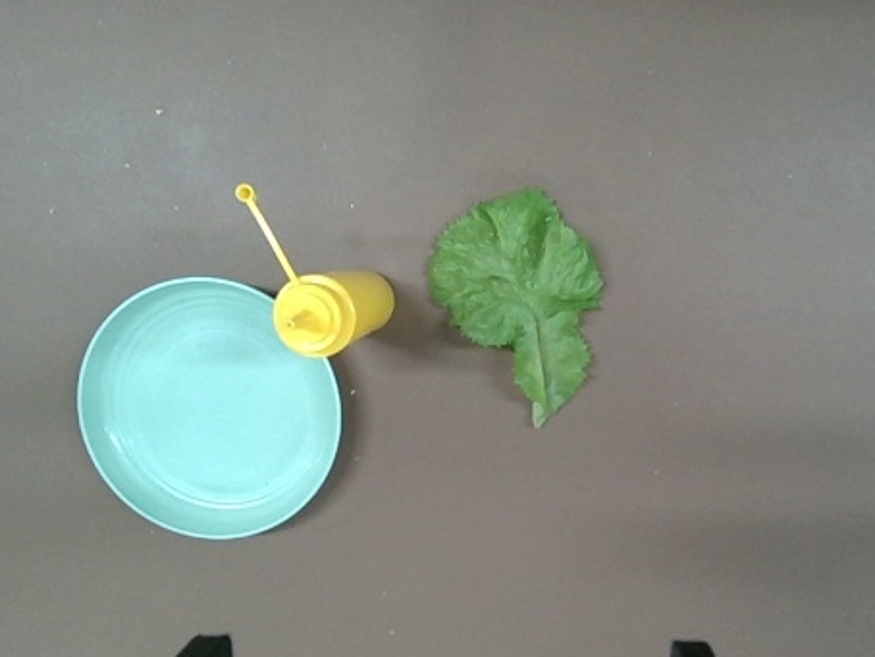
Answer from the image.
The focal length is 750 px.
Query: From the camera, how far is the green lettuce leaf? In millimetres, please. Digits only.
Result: 542
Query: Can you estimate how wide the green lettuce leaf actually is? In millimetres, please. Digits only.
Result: 142
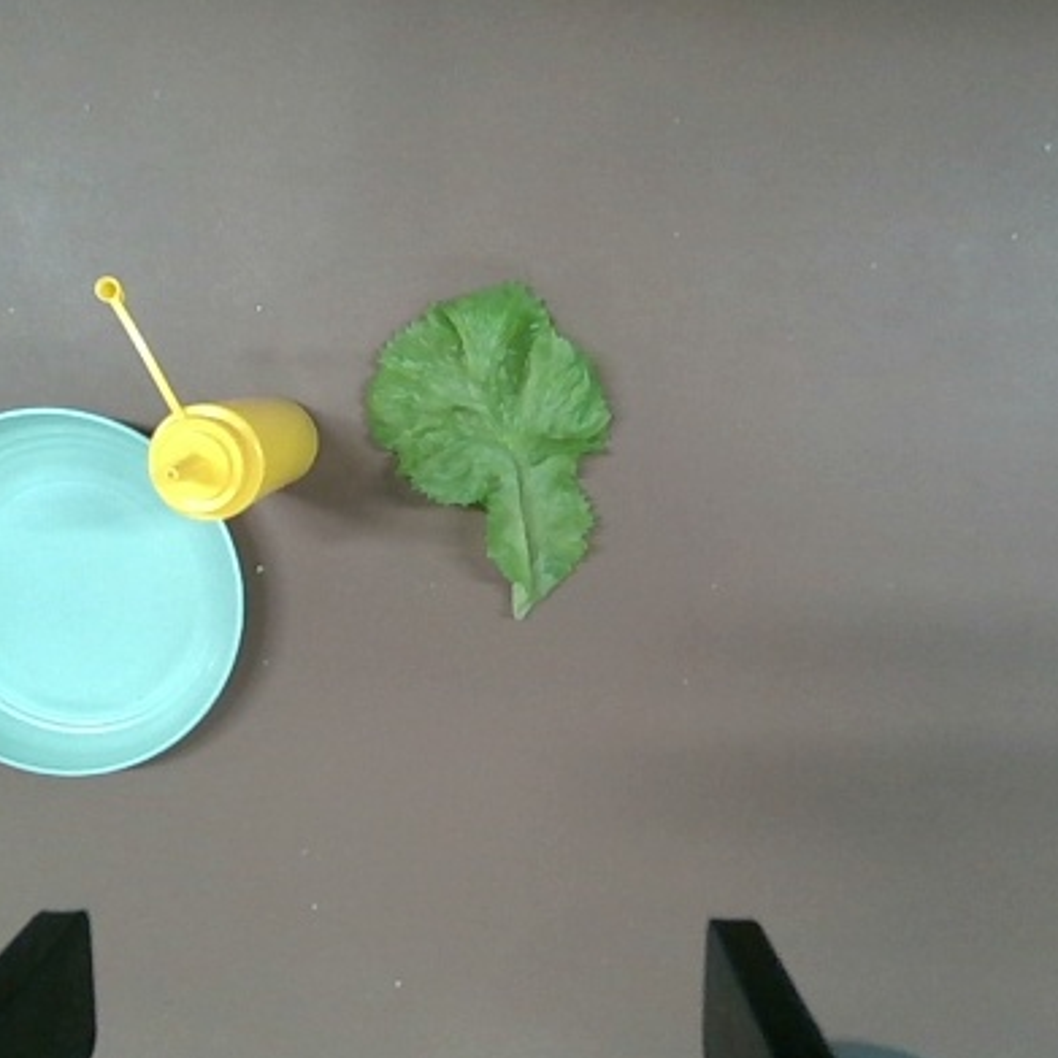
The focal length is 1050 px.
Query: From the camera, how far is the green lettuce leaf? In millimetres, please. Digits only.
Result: 542
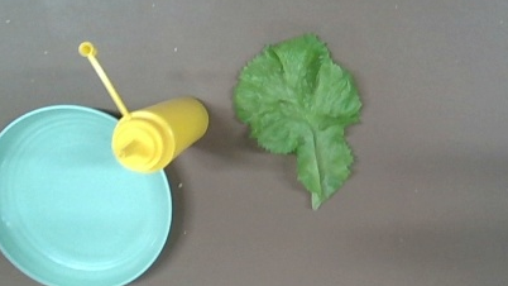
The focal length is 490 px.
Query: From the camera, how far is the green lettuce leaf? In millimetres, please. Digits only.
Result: 482
